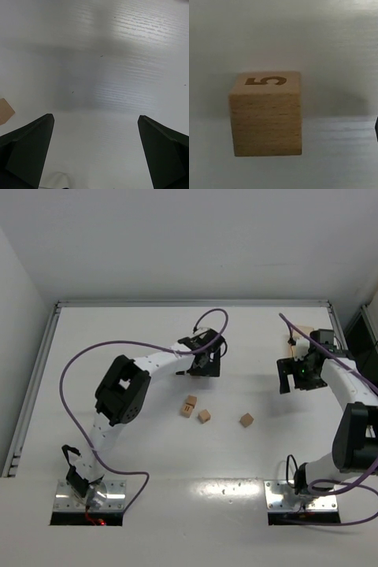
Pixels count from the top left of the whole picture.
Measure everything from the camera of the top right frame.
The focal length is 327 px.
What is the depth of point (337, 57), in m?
0.16
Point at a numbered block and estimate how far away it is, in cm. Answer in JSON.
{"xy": [265, 114], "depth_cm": 13.6}
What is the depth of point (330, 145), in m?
0.17
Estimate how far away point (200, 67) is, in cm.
15.9
